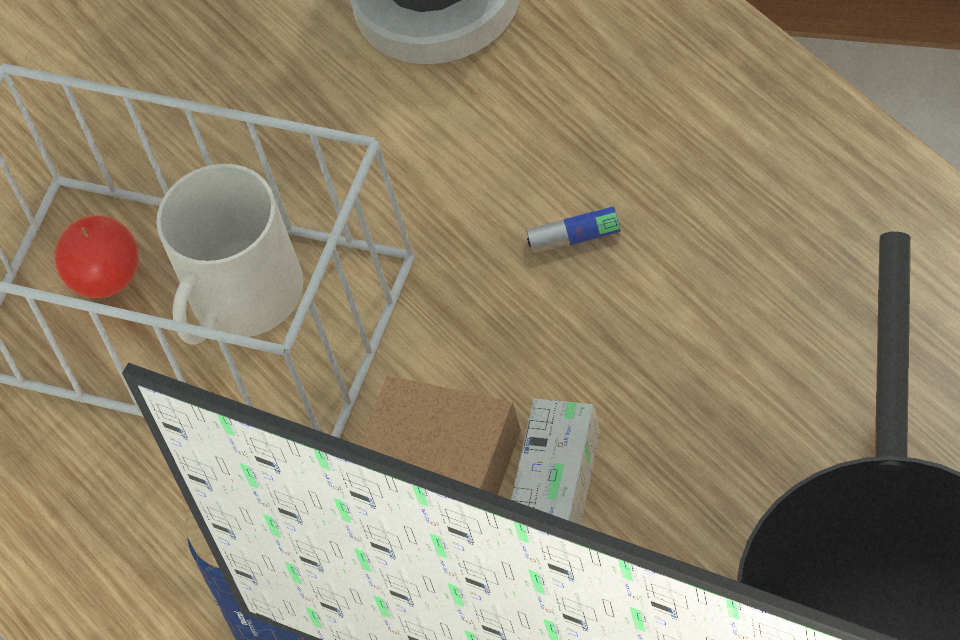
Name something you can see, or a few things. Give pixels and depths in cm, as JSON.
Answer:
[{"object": "battery", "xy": [573, 230], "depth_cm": 222.8}]

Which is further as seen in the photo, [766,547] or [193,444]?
[766,547]

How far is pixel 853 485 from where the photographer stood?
1998mm

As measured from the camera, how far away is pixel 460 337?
221.5 cm

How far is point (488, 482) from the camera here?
6.916ft

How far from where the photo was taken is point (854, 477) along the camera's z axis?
6.527 ft

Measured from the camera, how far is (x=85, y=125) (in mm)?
2255

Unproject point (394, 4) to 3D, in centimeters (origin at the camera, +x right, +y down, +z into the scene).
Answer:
(-6.9, -25.6, 235.3)

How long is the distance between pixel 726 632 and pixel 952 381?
22.17 inches

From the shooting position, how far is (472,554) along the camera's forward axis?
1.698 m

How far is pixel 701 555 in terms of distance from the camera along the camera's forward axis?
6.840 ft

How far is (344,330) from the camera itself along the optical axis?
2235 mm

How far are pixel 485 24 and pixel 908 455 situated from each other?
1.678 ft

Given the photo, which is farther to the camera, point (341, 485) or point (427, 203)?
point (427, 203)

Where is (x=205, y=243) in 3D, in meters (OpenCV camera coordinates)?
(-0.215, -0.060, 2.273)

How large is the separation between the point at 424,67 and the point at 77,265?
0.333 metres

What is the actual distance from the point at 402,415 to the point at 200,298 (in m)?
0.194

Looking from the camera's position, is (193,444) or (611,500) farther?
(611,500)
